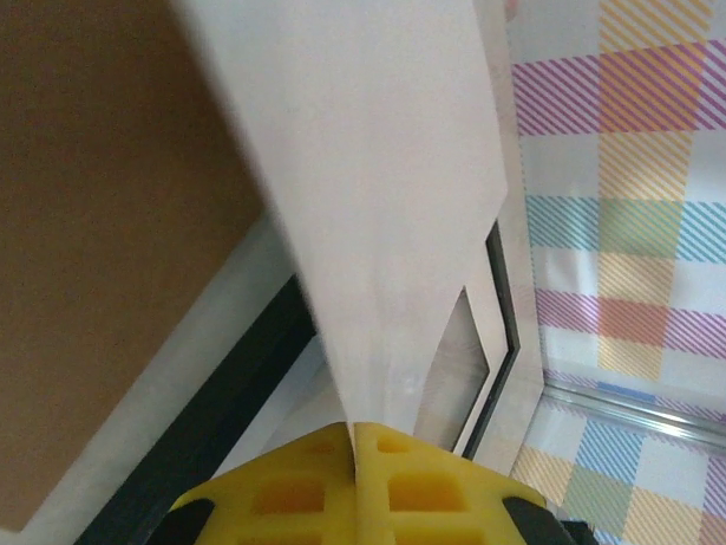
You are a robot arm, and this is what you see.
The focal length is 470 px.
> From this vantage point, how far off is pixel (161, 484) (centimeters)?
19.7 centimeters
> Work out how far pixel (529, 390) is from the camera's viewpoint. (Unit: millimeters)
768 millimeters
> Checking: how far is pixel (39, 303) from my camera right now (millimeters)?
163 millimeters
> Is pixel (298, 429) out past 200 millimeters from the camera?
yes
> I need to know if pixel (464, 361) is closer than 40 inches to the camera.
yes
